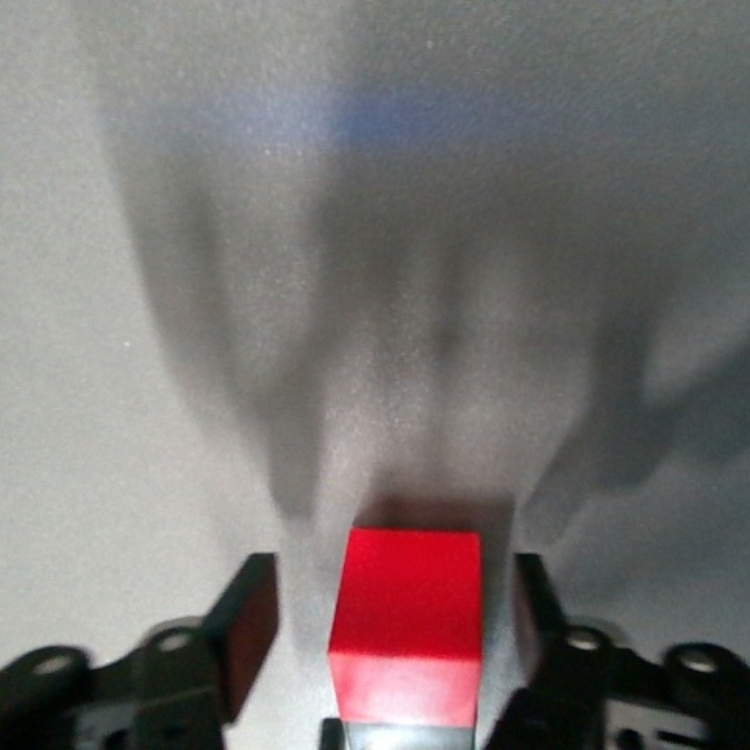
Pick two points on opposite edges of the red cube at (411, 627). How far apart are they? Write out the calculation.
True size ≈ 3.2 cm
Edge pixels: (332, 624), (482, 630)
Apparent size = √((482 - 332)² + (630 - 624)²) = 150 px
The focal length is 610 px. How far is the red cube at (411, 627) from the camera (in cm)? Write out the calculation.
Depth = focal length · true size / apparent size = 610 · 3.2 / 150 = 13.0 cm
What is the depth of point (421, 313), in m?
0.117
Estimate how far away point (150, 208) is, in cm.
10.6
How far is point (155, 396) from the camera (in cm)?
13.2
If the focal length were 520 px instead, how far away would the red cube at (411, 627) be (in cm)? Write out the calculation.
Depth = focal length · true size / apparent size = 520 · 3.2 / 150 = 11.1 cm
